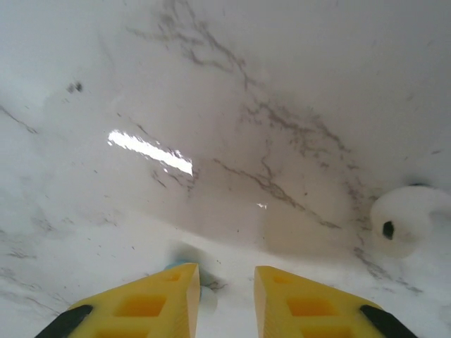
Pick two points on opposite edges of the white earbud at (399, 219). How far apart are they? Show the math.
Physical span: about 2.3 cm
Edge pixels: (375, 244), (433, 187)
Span in the image = sqrt((433 - 375)^2 + (244 - 187)^2) = 81 px
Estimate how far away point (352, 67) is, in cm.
7.1
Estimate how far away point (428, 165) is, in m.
0.078
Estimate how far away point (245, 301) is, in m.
0.116
